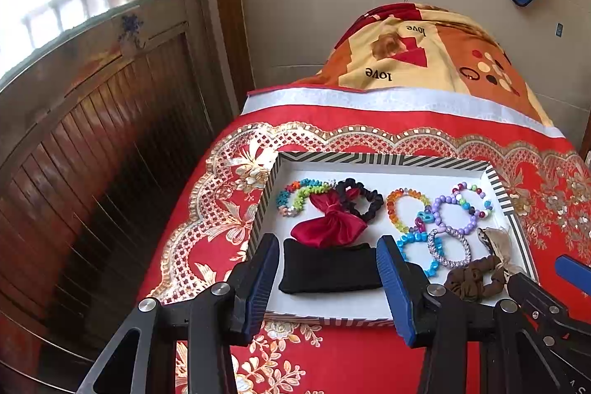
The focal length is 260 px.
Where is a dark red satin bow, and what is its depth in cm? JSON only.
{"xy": [337, 228], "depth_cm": 28.2}
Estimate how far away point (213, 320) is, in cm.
6.2
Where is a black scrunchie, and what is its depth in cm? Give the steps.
Pixel: (374, 198)
Endpoints: (336, 185), (377, 210)
Apparent span = √((377 − 336)² + (210 − 185)²) = 48 px
Physical span ≈ 6.2 cm
Depth = focal length × physical span / apparent span = 260 × 6.2 / 48 = 33.6 cm
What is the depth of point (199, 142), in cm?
58.4
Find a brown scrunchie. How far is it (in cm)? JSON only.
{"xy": [464, 281], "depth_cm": 22.5}
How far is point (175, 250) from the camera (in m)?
0.285
